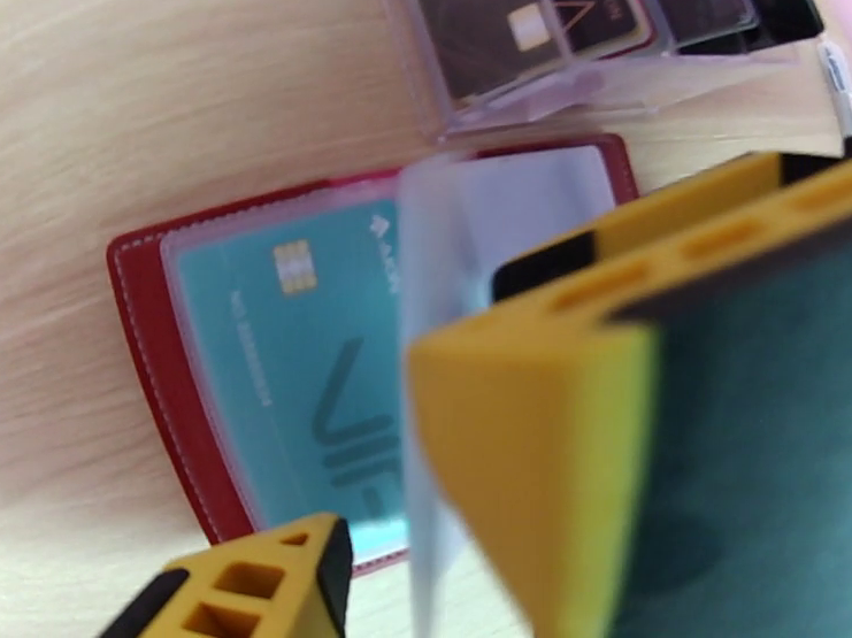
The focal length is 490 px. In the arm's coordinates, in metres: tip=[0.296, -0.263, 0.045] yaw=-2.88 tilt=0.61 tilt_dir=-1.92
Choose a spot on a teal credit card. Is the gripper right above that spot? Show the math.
Teal credit card: pixel (286, 306)
Spot straight below the gripper: (394, 483)
Gap right in the picture ≈ -0.027 m
Gap up in the picture ≈ 0.047 m
Picture right, in the arm's axes = (cos(yaw), sin(yaw)) = (cos(-2.88), sin(-2.88)) = (-0.966, -0.259)
Picture up, in the arm's axes = (-sin(yaw), cos(yaw)) = (0.259, -0.966)
Move = gap right × picture right + gap up × picture up = -0.027 × (-0.966, -0.259) + 0.047 × (0.259, -0.966) = (0.038, -0.038) m
Goal = tip + move = (0.296, -0.263) + (0.038, -0.038) = (0.334, -0.301) m
Length of the move = √(0.038² + (-0.038)²) = 0.054 m
Lined up (within 0.02 m)? 0.054 ≥ 0.02, so no
